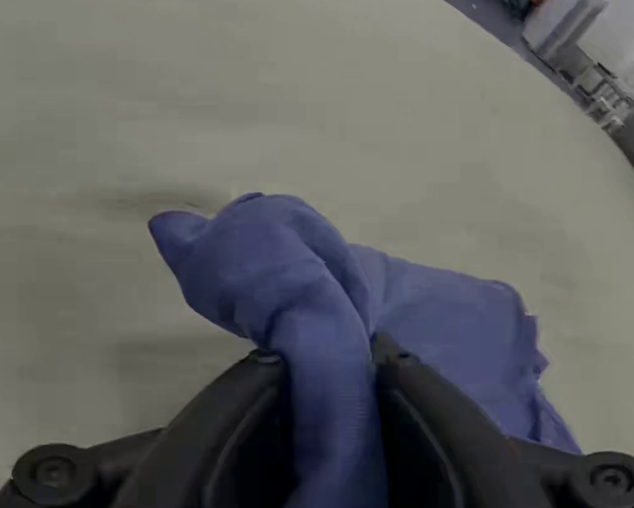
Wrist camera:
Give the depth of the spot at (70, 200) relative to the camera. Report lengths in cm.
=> roughly 17.6 centimetres
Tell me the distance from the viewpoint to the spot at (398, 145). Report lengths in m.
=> roughly 0.333 metres
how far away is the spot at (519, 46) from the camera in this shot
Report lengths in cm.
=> roughly 471.9 centimetres
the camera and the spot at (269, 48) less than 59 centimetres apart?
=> yes
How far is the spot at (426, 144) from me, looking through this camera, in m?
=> roughly 0.361 metres
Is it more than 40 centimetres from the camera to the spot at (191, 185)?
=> no
